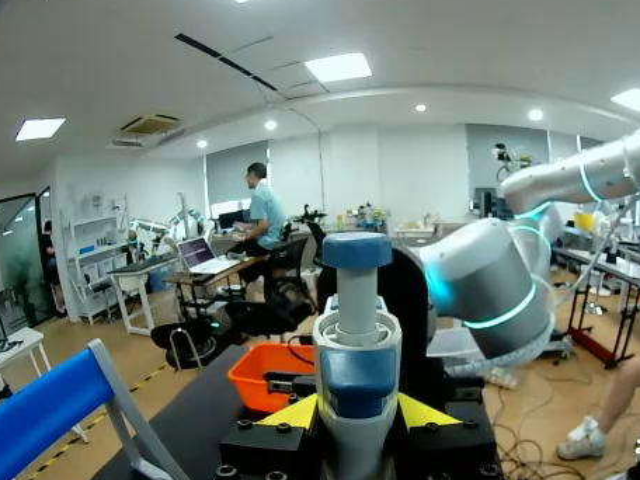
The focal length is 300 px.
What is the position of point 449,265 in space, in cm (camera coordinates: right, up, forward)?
(13.4, -2.5, 28.8)

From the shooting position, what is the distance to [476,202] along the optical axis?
4668mm

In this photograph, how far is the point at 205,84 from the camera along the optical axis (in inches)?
110.47

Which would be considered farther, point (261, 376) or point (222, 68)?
point (222, 68)

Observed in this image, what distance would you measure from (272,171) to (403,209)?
2656 millimetres

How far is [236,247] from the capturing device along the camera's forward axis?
2.645 meters

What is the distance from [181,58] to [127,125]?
179.5 cm

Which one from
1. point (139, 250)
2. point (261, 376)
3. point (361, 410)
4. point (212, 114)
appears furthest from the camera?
point (212, 114)

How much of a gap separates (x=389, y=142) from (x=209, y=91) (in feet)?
10.235

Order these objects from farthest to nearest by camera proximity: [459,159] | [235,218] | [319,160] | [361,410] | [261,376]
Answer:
1. [235,218]
2. [319,160]
3. [459,159]
4. [261,376]
5. [361,410]

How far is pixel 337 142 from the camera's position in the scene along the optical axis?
5.065m

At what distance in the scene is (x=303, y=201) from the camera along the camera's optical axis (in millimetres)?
5715

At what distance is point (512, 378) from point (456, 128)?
4408 mm

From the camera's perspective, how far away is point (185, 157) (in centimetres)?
586.7

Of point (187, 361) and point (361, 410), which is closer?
point (361, 410)

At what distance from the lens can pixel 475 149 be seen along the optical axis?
4.584m

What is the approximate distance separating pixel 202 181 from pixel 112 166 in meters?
2.538

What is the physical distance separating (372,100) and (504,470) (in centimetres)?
410.8

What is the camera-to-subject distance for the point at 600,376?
1191 mm

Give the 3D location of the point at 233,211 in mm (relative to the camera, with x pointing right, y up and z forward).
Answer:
(-1856, 650, 6225)

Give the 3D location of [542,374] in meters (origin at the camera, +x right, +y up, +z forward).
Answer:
(1.498, -0.864, 1.445)

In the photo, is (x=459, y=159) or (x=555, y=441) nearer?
(x=555, y=441)

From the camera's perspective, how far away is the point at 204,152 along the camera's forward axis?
5.905 m
